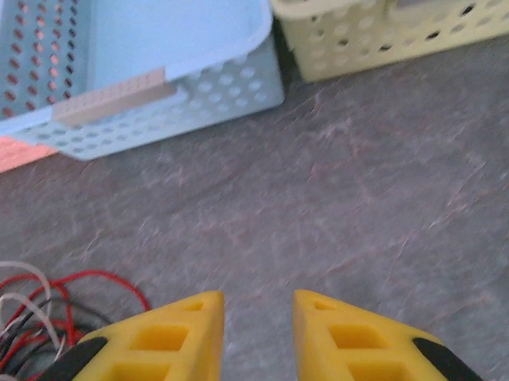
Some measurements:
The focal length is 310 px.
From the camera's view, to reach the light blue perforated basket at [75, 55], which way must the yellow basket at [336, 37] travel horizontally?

Left

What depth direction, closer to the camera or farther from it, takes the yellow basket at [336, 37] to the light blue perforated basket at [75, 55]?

Farther

